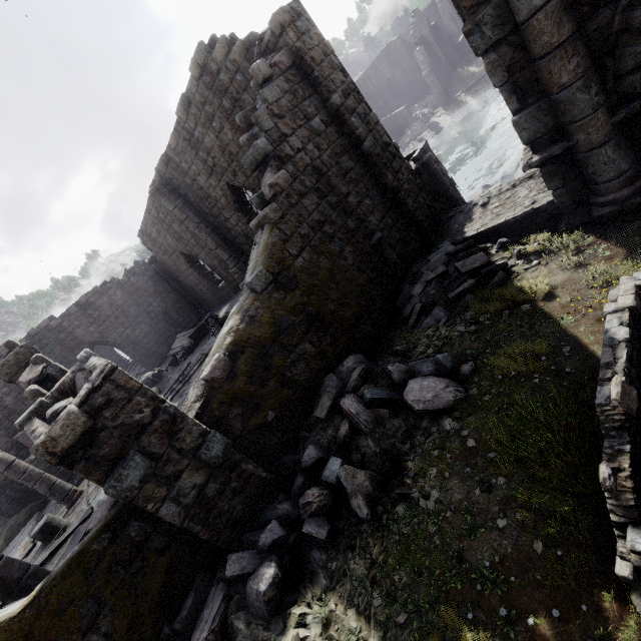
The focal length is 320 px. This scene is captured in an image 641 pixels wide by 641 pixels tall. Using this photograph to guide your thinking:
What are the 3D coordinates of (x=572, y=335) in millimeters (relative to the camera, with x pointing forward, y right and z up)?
(4973, 3908, -225)

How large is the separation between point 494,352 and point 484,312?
1.29 metres

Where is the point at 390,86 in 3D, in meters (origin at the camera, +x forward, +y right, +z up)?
(47.47, 10.31, 34.64)

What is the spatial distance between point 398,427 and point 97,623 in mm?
5081

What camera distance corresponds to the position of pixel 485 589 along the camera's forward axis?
3240 millimetres

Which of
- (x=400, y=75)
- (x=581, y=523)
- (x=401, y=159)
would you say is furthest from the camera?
(x=400, y=75)

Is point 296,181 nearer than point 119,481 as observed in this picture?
No

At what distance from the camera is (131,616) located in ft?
15.0

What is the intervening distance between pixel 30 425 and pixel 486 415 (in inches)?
266

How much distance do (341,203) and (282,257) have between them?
264 cm

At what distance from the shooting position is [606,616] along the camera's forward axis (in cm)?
262

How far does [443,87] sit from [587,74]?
3398 centimetres

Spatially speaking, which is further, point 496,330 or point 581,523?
point 496,330

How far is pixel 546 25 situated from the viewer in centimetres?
510

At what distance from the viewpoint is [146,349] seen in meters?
22.9

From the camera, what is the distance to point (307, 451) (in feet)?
19.1

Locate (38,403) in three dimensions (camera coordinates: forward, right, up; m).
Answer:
(4.93, -4.34, -1.27)

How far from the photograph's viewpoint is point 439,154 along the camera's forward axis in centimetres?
2891

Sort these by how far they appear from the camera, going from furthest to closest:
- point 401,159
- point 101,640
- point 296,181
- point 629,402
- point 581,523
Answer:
point 401,159, point 296,181, point 101,640, point 581,523, point 629,402

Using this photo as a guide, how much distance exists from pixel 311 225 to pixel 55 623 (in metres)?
7.99

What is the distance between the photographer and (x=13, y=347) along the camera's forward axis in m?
6.86

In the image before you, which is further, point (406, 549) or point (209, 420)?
point (209, 420)

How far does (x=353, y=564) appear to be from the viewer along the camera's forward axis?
4320 mm
